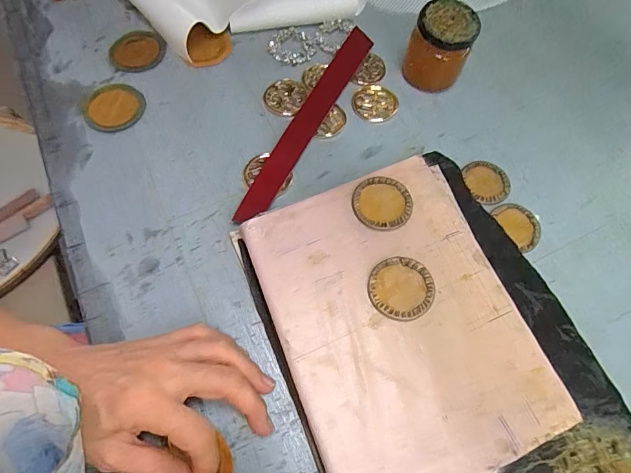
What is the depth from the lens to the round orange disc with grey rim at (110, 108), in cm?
40.5
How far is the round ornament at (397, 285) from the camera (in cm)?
29.2
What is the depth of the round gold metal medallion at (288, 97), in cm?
41.7
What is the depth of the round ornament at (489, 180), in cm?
38.5
